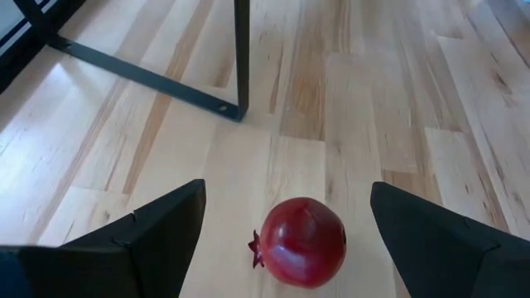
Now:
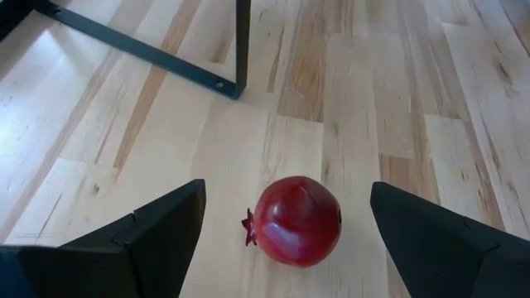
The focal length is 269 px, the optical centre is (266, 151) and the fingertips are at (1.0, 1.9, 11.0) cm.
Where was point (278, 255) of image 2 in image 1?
[285, 277]
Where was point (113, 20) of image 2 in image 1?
[120, 50]
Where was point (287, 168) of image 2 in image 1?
[291, 189]
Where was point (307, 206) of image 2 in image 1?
[311, 227]
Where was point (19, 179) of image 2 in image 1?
[34, 208]
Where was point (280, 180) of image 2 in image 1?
[284, 202]
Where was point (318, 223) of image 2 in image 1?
[322, 244]
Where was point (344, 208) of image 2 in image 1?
[348, 227]
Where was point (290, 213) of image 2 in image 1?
[295, 234]
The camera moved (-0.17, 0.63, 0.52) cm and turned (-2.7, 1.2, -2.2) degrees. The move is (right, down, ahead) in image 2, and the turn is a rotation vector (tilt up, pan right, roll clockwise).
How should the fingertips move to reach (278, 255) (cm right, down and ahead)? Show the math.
Match in image 1: (285, 277)
Lens distortion: small
Corrected for the turn = (285, 277) rotated by (2.7, -1.2, 2.2) degrees = (275, 262)
Parallax in y = 262 - 255 = 7 px, too small to triangulate
Estimated depth ≈ 13.6 cm
Right of the camera = (x - centre x) × depth / focal length = (278 - 266) × 13.6 / 269 = 0.6 cm
Down from the camera = (y - centre y) × depth / focal length = (255 - 151) × 13.6 / 269 = 5.3 cm
From the fingertips = (right, down, depth) - fingertips = (0.6, 5.3, 13.6) - (1.0, 1.9, 11.0) = (-0.4, 3.4, 2.6) cm
Between the fingers? no
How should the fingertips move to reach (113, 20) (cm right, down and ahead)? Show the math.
Match in image 1: (120, 50)
Lens distortion: small
Corrected for the turn = (120, 50) rotated by (2.7, -1.2, 2.2) degrees = (114, 28)
Parallax in y = 28 - 20 = 8 px, too small to triangulate
Estimated depth ≈ 25.3 cm
Right of the camera ≈ -14.6 cm
Down from the camera ≈ -12.5 cm
From the fingertips = (right, down, depth) - fingertips = (-14.6, -12.5, 25.3) - (1.0, 1.9, 11.0) = (-15.6, -14.4, 14.3) cm
Between the fingers? no
